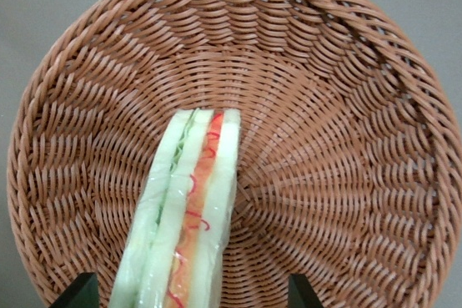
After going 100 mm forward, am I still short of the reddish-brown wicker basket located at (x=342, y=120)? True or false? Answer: False.
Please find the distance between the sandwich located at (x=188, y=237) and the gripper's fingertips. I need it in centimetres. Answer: Roughly 2.1 cm.
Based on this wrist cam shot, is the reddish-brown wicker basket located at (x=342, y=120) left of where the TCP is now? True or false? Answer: False.
